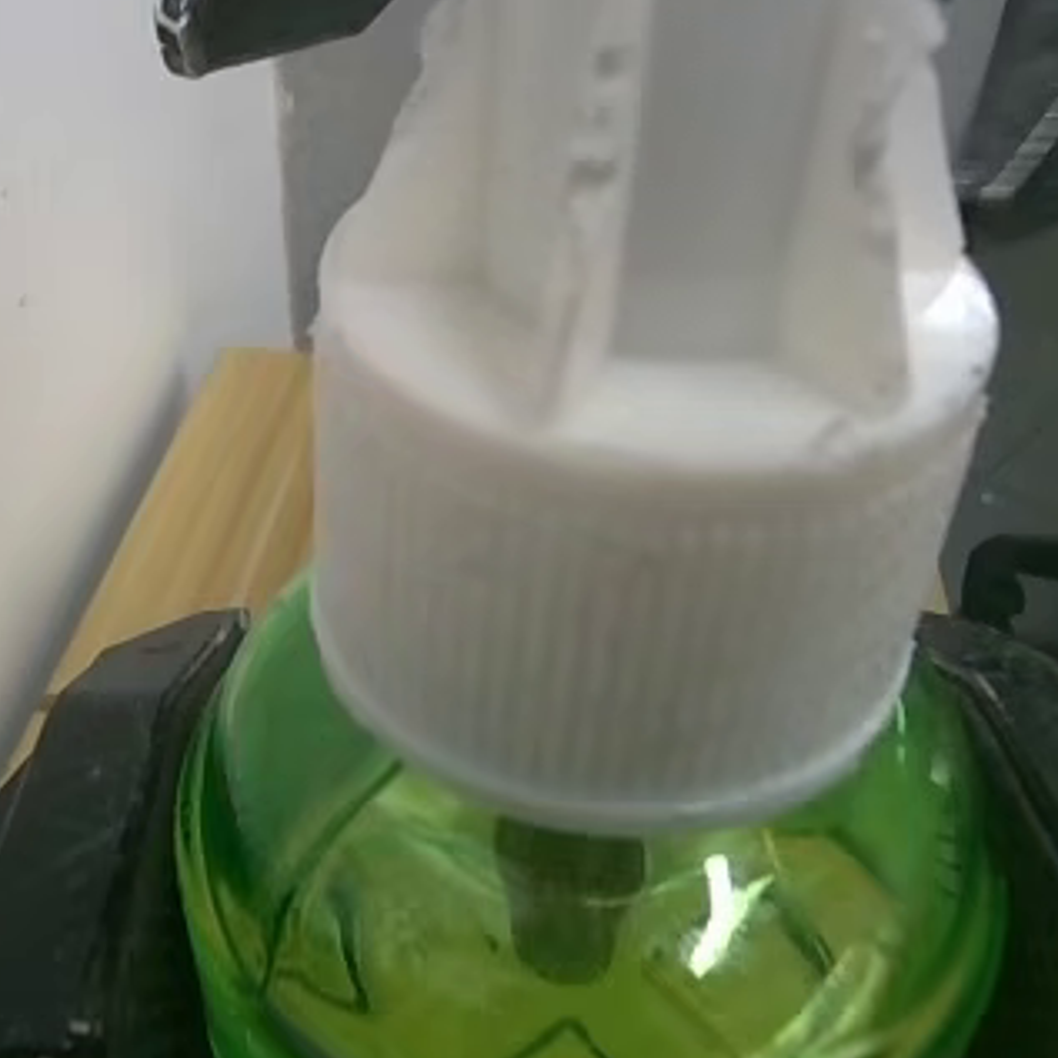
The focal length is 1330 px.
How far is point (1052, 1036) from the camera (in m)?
0.063
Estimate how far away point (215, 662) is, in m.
0.078
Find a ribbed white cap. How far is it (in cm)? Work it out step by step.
Location: (662, 332)
Edge pixels: (326, 275), (980, 285)
Size in pixels = √((980 - 326)² + (285 - 275)²) = 654 px
Real size ≈ 2.9 cm
Depth = focal length · real size / size in pixels = 1330 · 2.9 / 654 = 5.9 cm
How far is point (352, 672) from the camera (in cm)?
6.3
